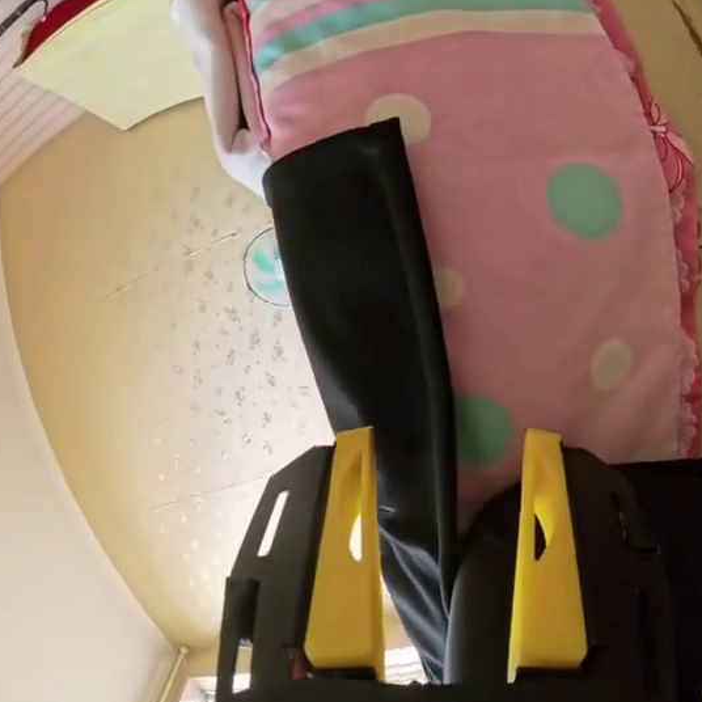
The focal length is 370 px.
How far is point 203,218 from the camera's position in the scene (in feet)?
6.572

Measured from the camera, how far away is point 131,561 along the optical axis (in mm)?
2351

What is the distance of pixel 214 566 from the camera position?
235.7cm

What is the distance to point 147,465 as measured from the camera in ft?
7.307

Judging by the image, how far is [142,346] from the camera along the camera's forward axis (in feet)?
6.914

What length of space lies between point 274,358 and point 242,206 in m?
0.859

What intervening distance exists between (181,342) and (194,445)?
24.91 inches

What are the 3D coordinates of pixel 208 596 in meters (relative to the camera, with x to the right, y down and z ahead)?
(-1.234, 1.806, 2.408)

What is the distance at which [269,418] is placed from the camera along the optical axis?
2177mm

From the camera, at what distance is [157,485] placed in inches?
88.56

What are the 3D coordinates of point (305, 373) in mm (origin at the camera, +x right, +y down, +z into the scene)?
(-260, 125, 2126)

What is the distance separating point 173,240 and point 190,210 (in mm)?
187

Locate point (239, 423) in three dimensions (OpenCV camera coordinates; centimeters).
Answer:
(-68.6, 40.8, 218.4)

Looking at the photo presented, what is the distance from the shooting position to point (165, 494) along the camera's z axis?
88.88 inches

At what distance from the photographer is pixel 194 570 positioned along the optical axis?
2.361m

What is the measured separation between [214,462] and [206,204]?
4.938 ft

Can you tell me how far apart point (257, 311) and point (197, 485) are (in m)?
1.179

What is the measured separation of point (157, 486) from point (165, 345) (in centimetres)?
93.9
